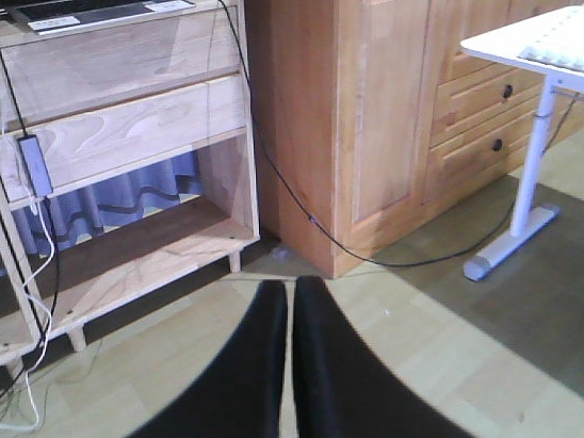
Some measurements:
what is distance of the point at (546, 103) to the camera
Roughly 1368 millimeters from the viewpoint.
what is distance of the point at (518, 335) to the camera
Roughly 1327 millimeters from the viewpoint.
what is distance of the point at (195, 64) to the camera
Roughly 1136 millimeters from the viewpoint.
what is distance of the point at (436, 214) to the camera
Roughly 1754 millimeters from the viewpoint.
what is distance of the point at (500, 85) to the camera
Roughly 1675 millimeters from the viewpoint.
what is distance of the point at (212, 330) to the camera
Roughly 1365 millimeters from the viewpoint.
